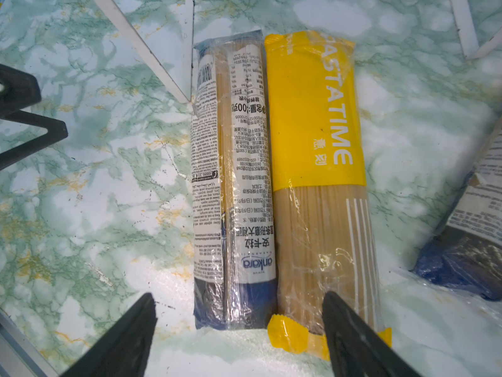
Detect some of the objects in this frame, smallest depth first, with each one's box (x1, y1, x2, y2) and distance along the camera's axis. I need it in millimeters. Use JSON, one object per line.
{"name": "yellow pasta package", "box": [265, 31, 384, 359], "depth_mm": 161}
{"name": "blue white pasta package", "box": [191, 30, 277, 330], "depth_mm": 173}

